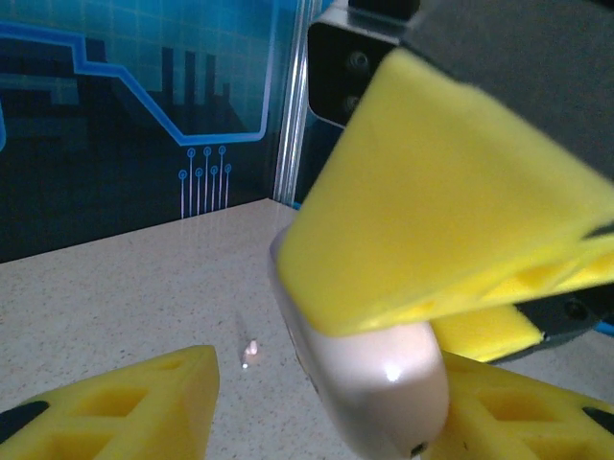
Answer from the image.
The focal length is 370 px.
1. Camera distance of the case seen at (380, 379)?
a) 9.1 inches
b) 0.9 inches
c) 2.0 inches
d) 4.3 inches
c)
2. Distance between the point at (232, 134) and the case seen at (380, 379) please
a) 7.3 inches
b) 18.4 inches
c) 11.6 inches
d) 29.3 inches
d)
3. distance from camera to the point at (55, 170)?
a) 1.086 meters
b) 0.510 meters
b)
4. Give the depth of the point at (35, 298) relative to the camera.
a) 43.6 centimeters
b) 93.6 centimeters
a)
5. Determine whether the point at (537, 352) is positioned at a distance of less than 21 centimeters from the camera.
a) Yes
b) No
b)
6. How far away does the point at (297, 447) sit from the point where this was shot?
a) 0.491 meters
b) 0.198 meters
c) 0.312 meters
c)
